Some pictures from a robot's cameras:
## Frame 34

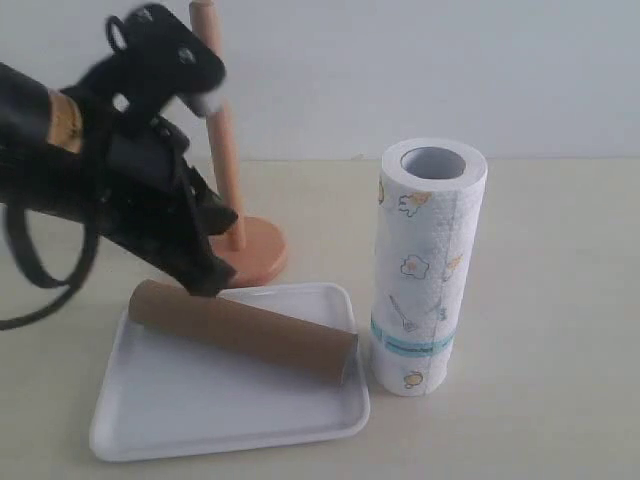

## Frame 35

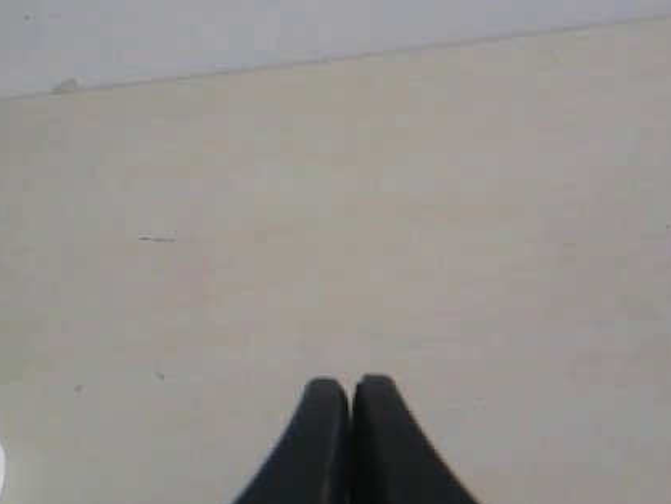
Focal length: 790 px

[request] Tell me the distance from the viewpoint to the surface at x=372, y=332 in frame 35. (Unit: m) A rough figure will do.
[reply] Approximately 0.40 m.
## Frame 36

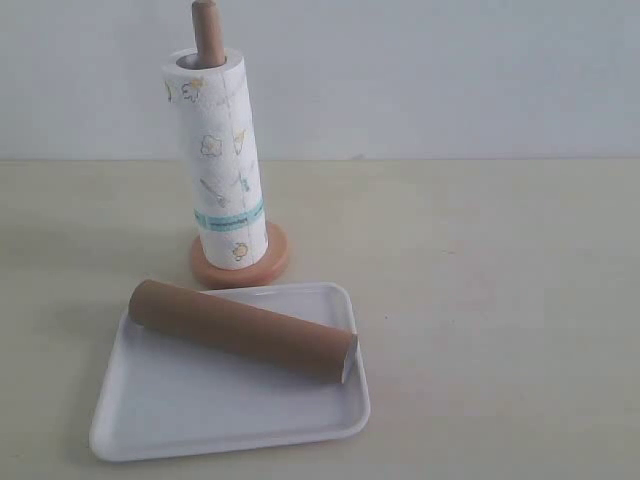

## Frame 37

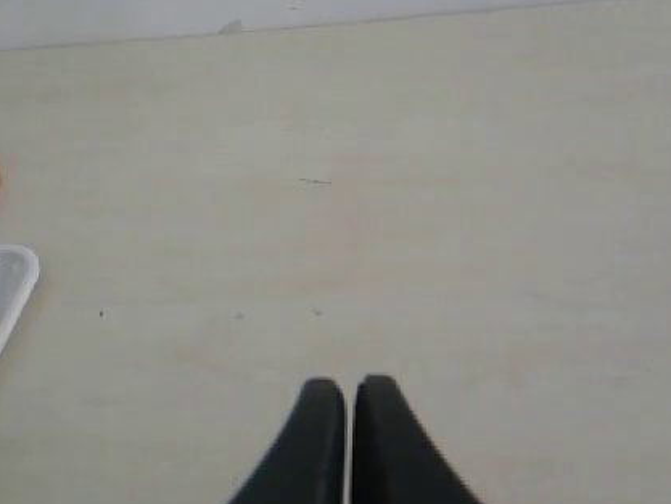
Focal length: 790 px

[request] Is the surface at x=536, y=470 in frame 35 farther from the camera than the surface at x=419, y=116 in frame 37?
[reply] No.
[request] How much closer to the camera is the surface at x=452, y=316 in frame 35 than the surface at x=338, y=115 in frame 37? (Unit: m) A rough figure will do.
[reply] 0.15 m.
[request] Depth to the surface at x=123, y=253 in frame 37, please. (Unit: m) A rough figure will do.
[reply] Approximately 0.46 m.
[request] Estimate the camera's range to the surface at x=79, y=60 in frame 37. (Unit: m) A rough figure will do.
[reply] Approximately 0.69 m.
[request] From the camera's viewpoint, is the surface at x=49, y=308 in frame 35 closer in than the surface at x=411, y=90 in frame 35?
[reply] Yes.
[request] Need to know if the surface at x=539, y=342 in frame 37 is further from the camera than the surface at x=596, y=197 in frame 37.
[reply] No.
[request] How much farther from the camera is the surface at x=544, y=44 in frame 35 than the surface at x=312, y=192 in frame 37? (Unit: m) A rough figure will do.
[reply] 0.18 m.
